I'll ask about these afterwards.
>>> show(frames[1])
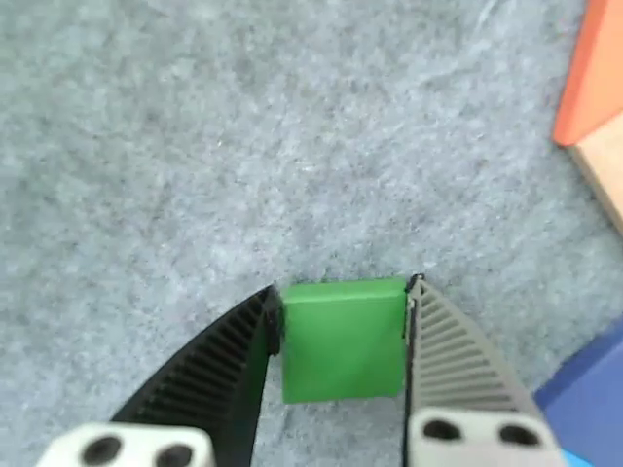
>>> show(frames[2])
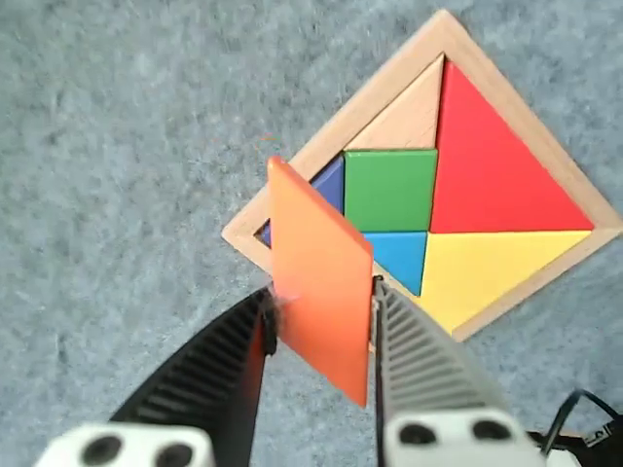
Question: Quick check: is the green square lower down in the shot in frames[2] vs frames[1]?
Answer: no

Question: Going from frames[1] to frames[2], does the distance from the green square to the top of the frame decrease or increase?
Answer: decrease

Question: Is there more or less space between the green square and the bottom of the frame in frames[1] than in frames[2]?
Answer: less

